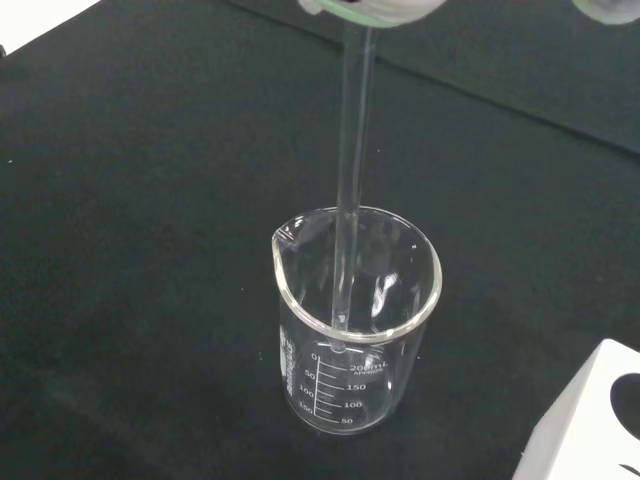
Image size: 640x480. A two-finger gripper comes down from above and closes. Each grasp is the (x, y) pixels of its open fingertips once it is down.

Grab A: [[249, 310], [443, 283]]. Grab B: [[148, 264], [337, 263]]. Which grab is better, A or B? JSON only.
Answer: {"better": "A", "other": "finger_hits_object"}

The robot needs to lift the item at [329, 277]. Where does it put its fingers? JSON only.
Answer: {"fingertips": [[247, 289], [450, 321]]}

